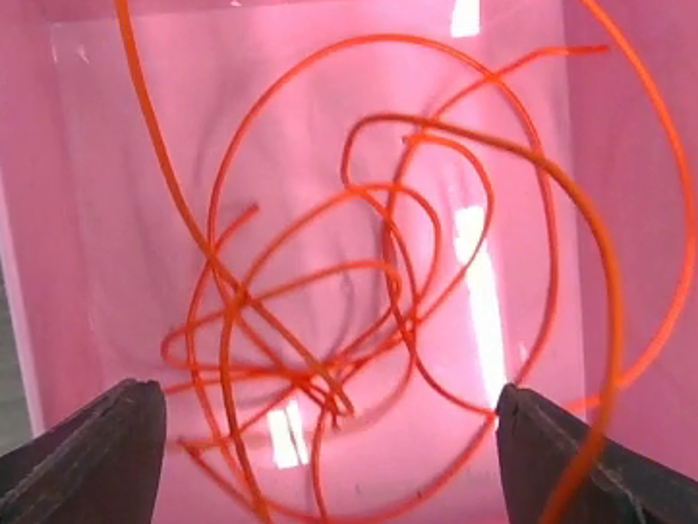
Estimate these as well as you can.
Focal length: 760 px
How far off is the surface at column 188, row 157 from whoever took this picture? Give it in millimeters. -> 206mm
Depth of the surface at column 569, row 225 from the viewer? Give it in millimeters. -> 226mm
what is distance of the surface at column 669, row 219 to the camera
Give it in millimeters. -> 181mm
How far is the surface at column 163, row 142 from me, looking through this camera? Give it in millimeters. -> 205mm
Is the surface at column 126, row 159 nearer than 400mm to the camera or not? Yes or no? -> Yes
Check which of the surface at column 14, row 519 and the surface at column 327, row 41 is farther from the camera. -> The surface at column 327, row 41
